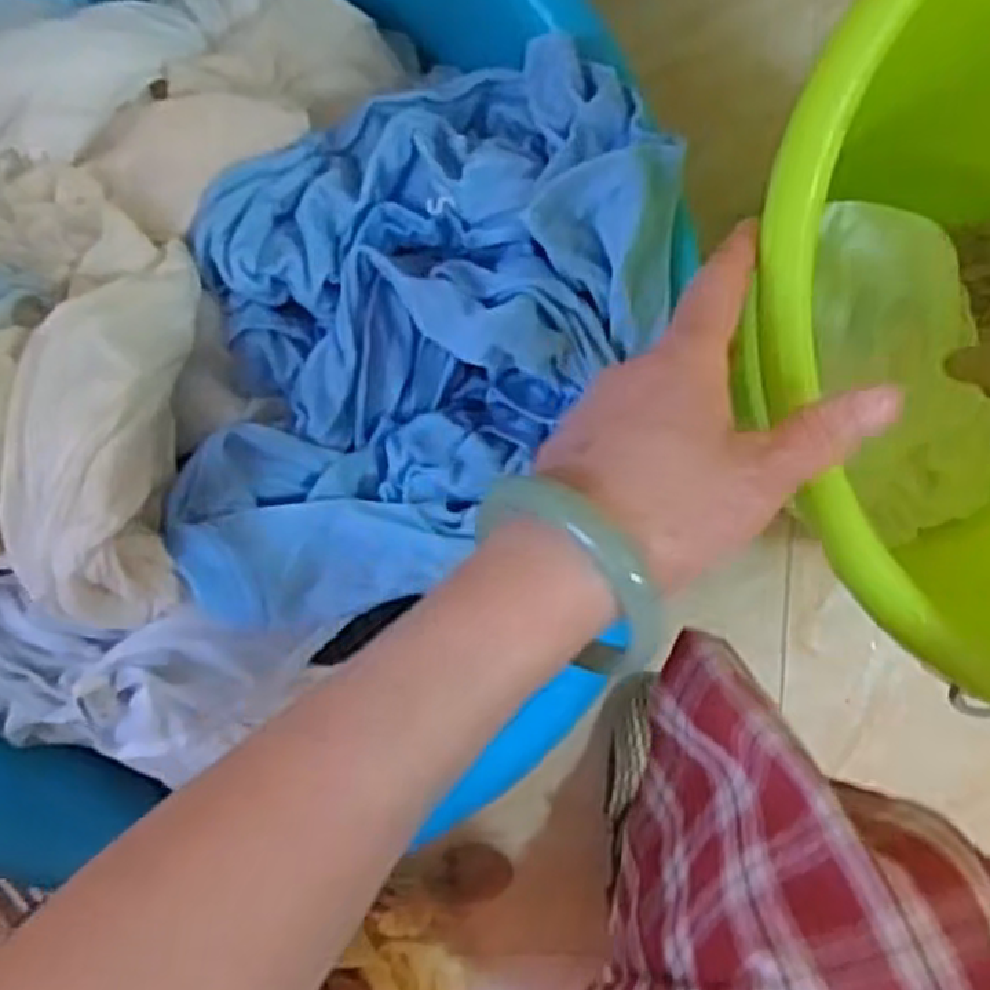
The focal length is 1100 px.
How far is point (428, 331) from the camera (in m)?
0.45
